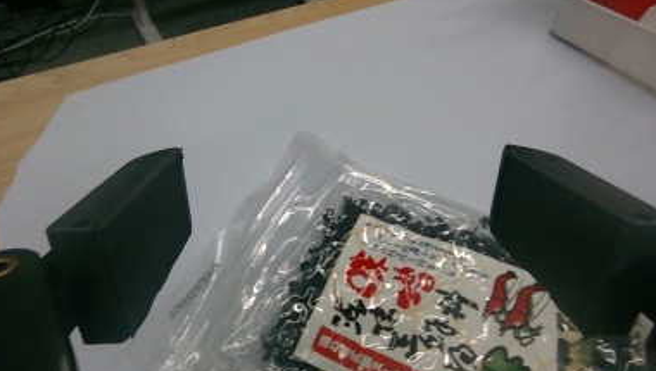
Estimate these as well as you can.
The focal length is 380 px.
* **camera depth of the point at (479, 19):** 46.3cm
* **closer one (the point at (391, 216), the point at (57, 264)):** the point at (57, 264)
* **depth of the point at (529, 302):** 20.8cm
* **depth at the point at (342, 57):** 38.5cm
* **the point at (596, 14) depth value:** 39.4cm
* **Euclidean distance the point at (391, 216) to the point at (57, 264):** 21.1cm
